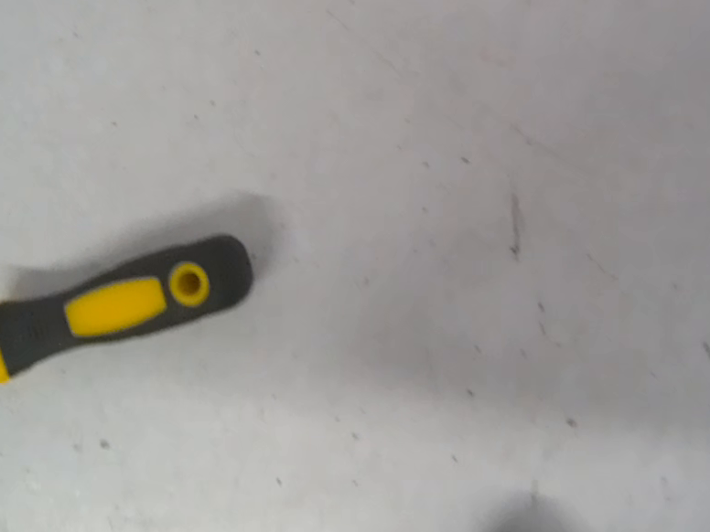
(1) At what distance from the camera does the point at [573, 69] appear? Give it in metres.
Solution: 0.139 metres
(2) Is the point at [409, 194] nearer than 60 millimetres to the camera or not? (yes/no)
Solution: No
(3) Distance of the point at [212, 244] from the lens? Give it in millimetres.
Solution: 140 millimetres
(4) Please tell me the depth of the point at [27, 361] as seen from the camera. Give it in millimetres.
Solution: 143 millimetres
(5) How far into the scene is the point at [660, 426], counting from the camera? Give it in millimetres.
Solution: 146 millimetres
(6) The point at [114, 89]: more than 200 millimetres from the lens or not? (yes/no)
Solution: No
